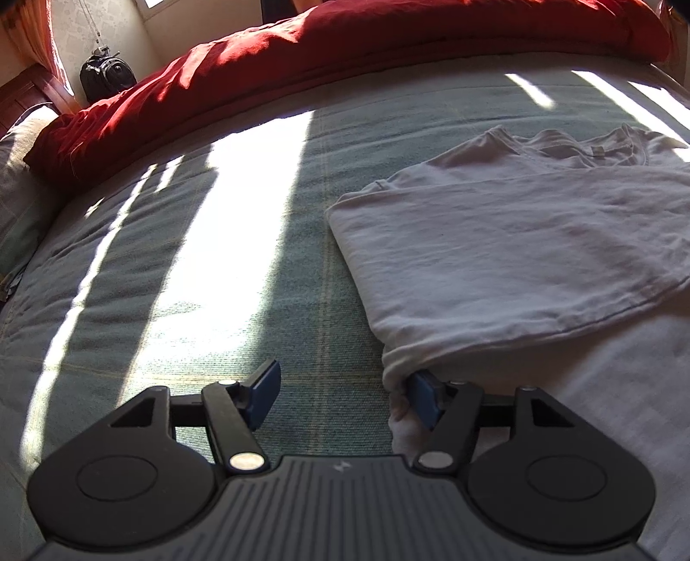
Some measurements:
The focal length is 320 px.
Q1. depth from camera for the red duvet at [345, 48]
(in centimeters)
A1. 44 centimeters

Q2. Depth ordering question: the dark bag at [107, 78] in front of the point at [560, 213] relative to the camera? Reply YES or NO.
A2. NO

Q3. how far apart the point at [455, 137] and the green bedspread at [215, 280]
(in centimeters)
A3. 26 centimeters

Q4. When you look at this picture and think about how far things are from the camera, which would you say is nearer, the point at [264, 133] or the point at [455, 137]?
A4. the point at [455, 137]

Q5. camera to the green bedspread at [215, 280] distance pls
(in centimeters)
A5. 25 centimeters

